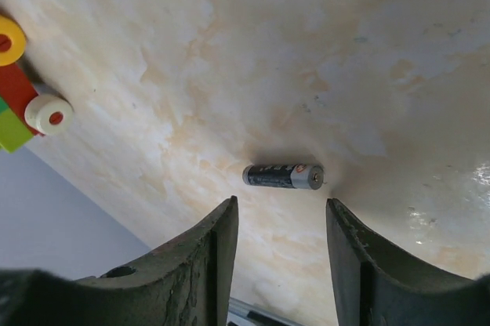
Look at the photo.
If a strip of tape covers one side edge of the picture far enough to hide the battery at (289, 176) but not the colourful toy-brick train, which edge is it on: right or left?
Right.
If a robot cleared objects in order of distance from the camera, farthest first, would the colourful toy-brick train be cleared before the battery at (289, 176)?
Yes.
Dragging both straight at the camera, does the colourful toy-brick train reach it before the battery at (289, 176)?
No.
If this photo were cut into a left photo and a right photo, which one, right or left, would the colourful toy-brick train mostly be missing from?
Right.
